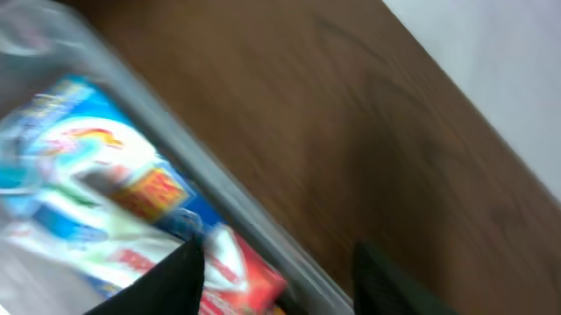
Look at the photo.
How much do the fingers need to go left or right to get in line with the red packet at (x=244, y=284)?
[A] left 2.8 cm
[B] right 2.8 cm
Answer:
[A]
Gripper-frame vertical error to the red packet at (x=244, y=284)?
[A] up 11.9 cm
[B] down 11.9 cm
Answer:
[B]
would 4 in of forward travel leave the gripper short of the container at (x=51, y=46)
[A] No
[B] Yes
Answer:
[B]
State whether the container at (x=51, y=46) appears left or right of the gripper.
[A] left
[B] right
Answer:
[A]
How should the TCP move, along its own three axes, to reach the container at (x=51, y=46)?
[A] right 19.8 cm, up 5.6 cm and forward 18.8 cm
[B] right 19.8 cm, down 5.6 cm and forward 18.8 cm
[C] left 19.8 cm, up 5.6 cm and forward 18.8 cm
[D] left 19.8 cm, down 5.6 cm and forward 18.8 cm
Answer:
[C]
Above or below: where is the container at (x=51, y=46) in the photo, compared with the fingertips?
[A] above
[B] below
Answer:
[A]
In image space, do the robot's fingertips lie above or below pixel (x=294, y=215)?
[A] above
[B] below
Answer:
[B]
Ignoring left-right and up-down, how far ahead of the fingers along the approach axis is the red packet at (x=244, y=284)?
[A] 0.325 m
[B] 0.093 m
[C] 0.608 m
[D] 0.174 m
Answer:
[B]
